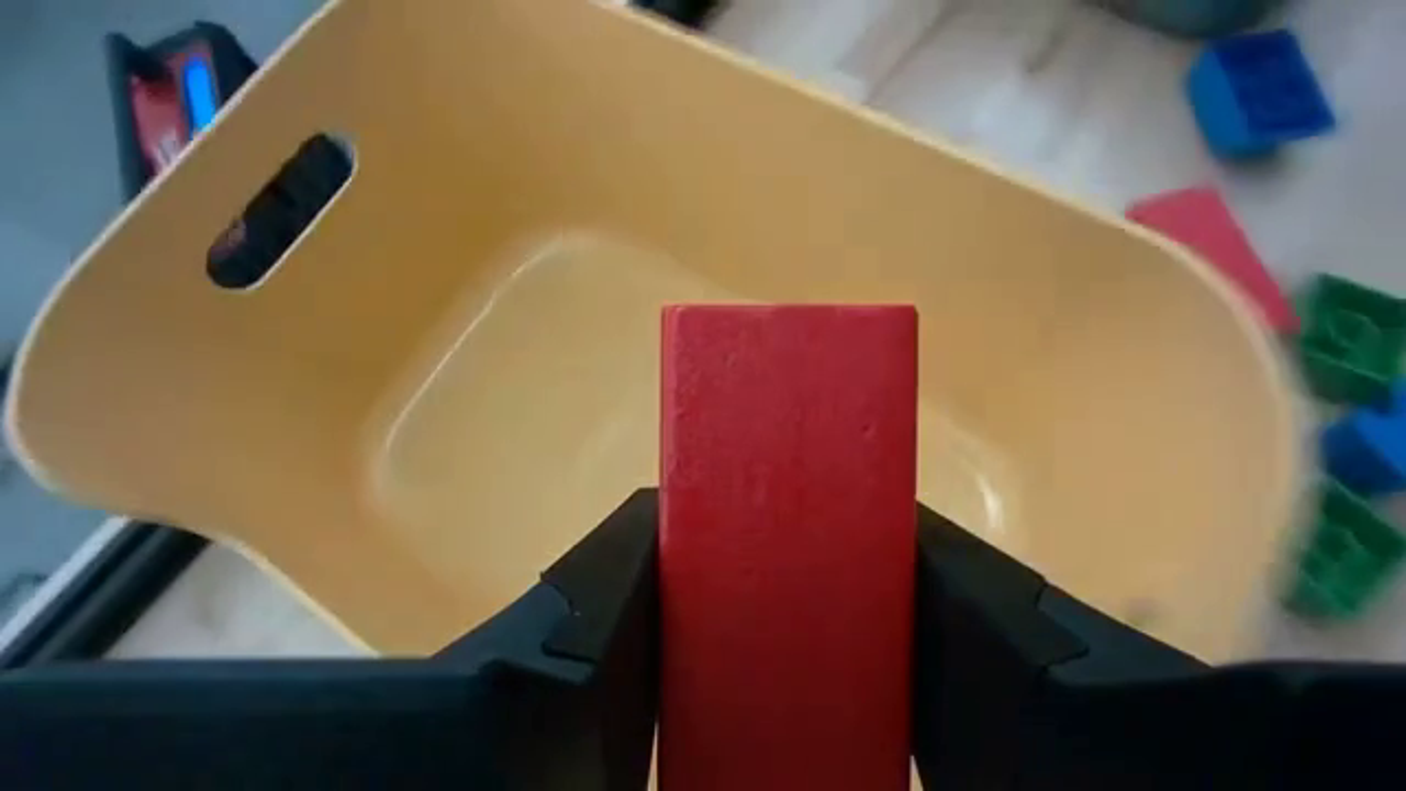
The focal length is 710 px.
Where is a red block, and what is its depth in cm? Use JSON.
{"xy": [789, 517], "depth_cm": 8.2}
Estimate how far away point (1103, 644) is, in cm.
6.1
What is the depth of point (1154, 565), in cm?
16.7
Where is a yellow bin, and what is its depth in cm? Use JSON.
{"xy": [1055, 330], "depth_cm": 19.6}
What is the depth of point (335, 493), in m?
0.27
